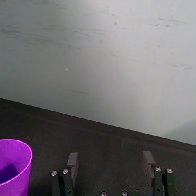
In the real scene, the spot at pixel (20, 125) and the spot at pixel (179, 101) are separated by 58.0 cm, point to point.
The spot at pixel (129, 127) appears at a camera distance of 73.5 cm.
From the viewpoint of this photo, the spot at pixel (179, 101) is 64.3 cm away.
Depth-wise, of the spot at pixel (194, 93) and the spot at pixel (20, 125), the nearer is the spot at pixel (20, 125).
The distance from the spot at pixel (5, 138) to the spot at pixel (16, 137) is 2.0 cm.
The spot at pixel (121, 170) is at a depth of 28.7 cm.
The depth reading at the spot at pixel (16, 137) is 32.2 cm.
